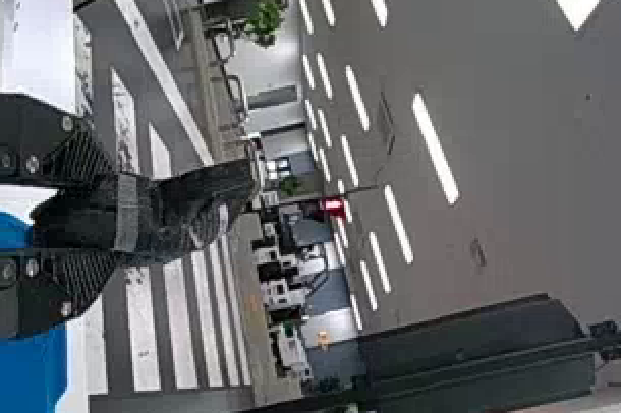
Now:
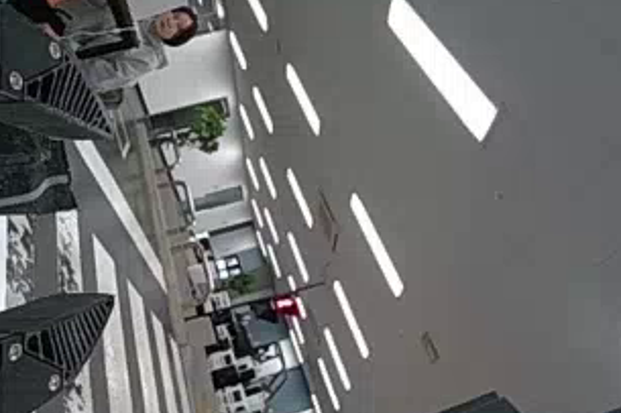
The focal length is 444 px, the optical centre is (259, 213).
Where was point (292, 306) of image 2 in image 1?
[339, 208]
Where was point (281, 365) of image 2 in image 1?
[324, 265]
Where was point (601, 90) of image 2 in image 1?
out of view
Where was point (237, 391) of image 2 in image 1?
[280, 285]
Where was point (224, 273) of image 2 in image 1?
[274, 174]
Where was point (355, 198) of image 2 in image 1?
[418, 100]
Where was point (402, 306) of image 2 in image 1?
[455, 213]
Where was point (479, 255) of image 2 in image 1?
[549, 162]
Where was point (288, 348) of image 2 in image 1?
[331, 250]
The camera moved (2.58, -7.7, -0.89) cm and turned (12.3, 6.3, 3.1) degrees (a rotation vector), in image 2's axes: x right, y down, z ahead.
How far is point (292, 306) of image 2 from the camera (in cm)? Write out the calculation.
In image 1: (339, 208)
Lens distortion: small
Corrected for the turn = (339, 208) rotated by (-12.3, -6.3, -3.1) degrees = (293, 301)
Shift in y = 301 − 306 = -5 px, too small to triangulate
Estimated depth ≈ 791.7 cm
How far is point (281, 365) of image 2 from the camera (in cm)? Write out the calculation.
In image 1: (324, 265)
Lens distortion: small
Corrected for the turn = (324, 265) rotated by (-12.3, -6.3, -3.1) degrees = (282, 362)
Shift in y = 362 − 365 = -3 px, too small to triangulate
Estimated depth ≈ 900.0 cm
